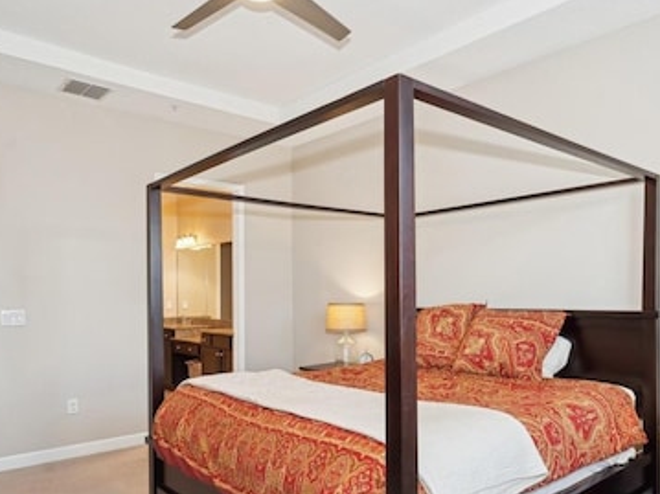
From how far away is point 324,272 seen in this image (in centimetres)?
539

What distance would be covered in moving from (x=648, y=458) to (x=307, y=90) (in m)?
3.69

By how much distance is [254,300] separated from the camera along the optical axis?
17.9 ft

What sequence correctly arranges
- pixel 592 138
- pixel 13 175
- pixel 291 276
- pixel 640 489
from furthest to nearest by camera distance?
pixel 291 276
pixel 13 175
pixel 592 138
pixel 640 489

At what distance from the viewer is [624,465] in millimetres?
2635

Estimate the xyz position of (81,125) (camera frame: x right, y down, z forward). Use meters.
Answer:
(-1.95, -0.94, 4.60)

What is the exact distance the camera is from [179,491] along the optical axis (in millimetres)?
2838

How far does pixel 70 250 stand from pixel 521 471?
3.80 metres

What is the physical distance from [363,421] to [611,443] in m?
1.31

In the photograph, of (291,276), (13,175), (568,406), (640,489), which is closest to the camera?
(568,406)

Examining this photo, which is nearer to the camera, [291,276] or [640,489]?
[640,489]

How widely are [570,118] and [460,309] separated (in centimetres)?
141

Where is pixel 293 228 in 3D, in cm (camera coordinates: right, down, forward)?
(-37, -17, 578)

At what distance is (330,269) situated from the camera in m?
5.33

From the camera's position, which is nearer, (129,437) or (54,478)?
(54,478)

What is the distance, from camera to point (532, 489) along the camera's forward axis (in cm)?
205

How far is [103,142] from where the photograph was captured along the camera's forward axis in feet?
15.4

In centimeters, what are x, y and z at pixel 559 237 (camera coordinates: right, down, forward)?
(150, -5, 356)

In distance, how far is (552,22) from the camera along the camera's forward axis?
3295 mm

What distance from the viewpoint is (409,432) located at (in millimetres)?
1591

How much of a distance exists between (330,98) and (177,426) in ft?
10.1

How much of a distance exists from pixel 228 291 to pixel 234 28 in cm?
344

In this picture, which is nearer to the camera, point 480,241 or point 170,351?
point 480,241
